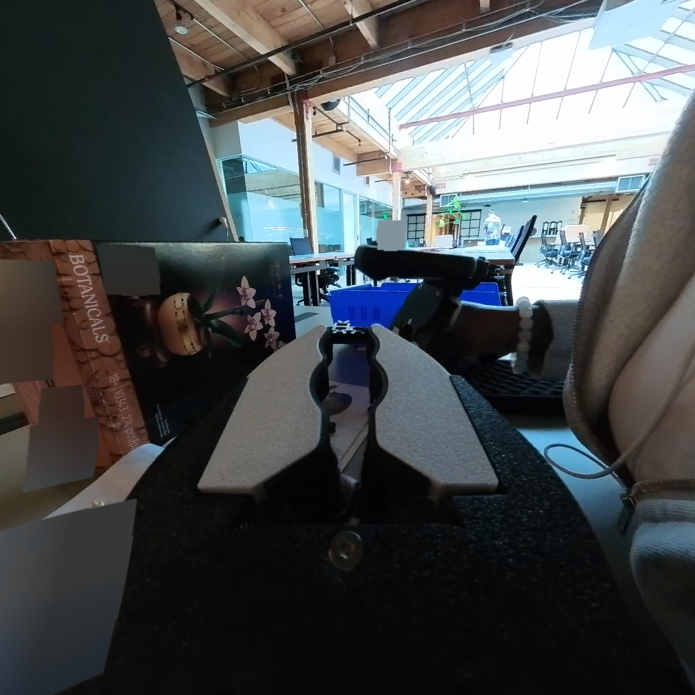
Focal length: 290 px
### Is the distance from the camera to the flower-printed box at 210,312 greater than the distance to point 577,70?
no

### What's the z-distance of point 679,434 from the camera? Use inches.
5.0 in

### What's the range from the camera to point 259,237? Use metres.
4.877 m

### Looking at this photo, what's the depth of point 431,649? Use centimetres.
4.0 cm

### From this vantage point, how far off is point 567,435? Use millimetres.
284 mm

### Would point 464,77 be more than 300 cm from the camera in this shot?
yes

